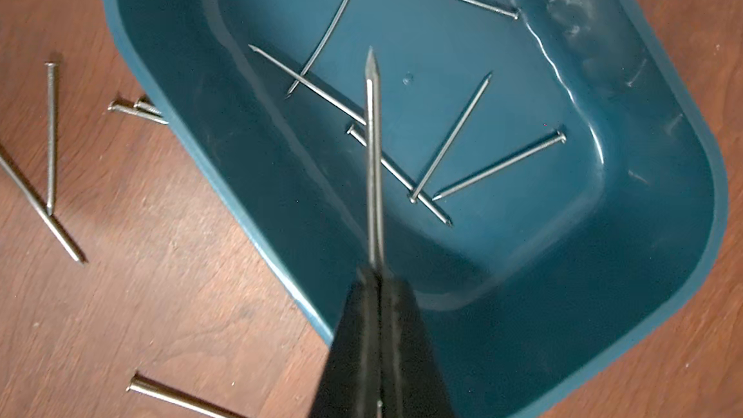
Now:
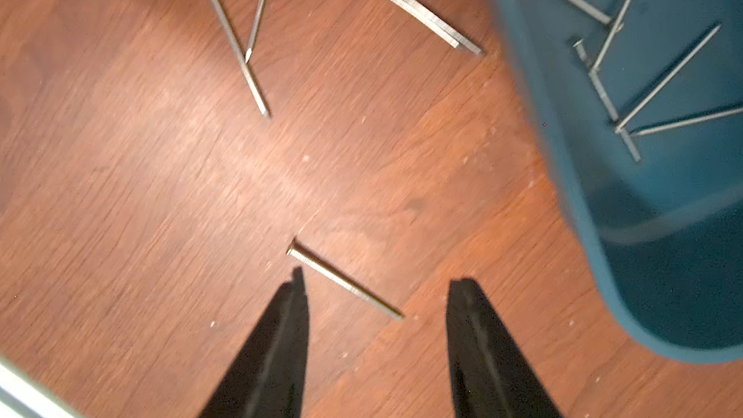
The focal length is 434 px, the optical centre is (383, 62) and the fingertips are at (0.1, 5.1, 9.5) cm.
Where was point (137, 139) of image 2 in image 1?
out of view
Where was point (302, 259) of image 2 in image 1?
[147, 392]
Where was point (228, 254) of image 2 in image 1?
[76, 402]
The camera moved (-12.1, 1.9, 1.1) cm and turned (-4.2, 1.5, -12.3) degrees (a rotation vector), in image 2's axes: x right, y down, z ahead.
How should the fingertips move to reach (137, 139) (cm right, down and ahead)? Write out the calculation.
In image 1: out of view, so can't triangulate
Estimated depth ~ 21.6 cm
Right of the camera ~ -12.2 cm
Down from the camera ~ 3.6 cm
Offset = (right, down, depth) - fingertips = (-12.2, 3.6, 21.6) - (0.1, 5.1, 9.5) = (-12.3, -1.5, 12.1) cm
Between the fingers? no
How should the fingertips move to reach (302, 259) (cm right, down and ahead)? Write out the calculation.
In image 1: (147, 392)
Lens distortion: small
Corrected for the turn = (147, 392) rotated by (4.2, -1.5, 12.3) degrees = (84, 293)
Shift in x = 84 - 302 = -218 px
Pixels from centre = 84 - 383 = -299 px
Depth = (focal length * move right - pixels from centre * move ahead) / shift = (434 * (-12.1) - (-299) * 1.1) / (-218) = (-5251.4 - (-328.9)) / (-218) = -4922.5 / (-218) = 22.6 cm
Right of the camera ~ -4.2 cm
Down from the camera ~ 9.6 cm
Offset = (right, down, depth) - fingertips = (-4.2, 9.6, 22.6) - (0.1, 5.1, 9.5) = (-4.3, 4.5, 13.1) cm
Between the fingers? no
